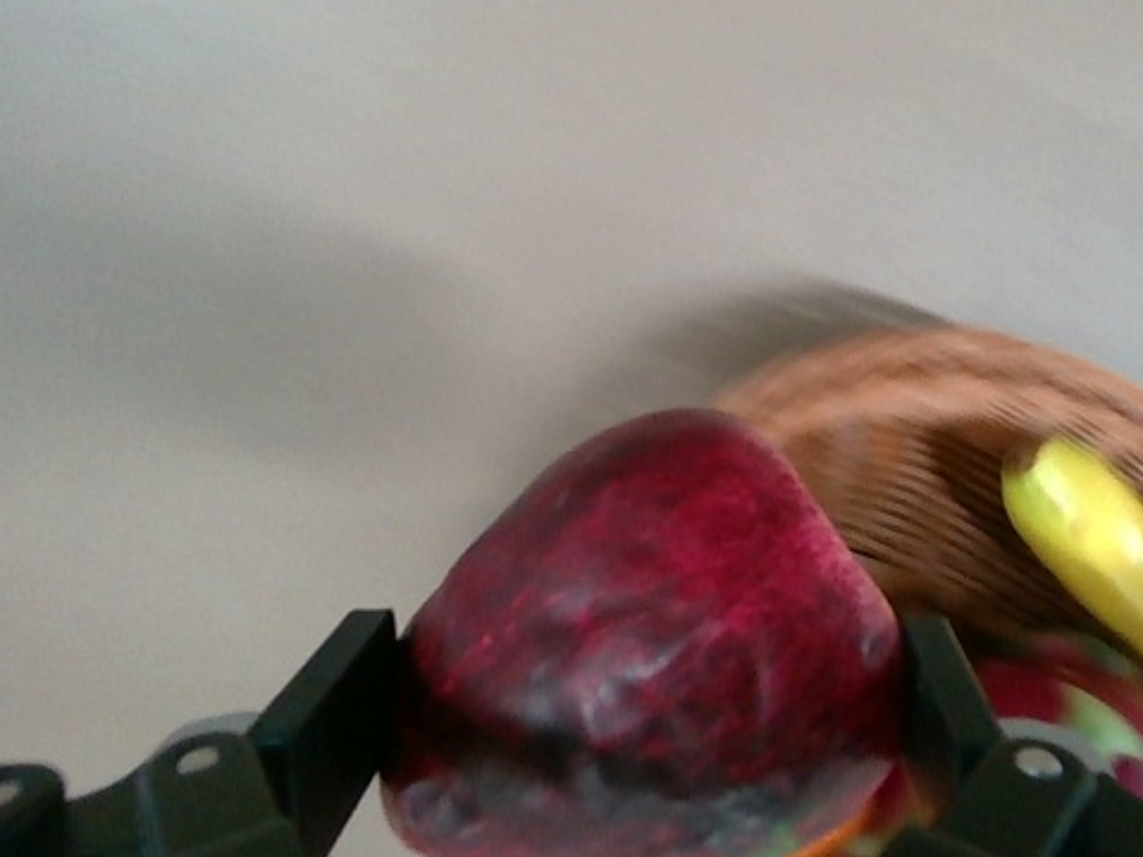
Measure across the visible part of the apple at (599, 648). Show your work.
True size ≈ 7.5 cm
Opposite edges: (411, 648), (900, 648)
Size in the image = 900 − 411 = 489 px
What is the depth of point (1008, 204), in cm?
33.9
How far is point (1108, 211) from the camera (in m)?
0.344
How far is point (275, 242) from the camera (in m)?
0.308
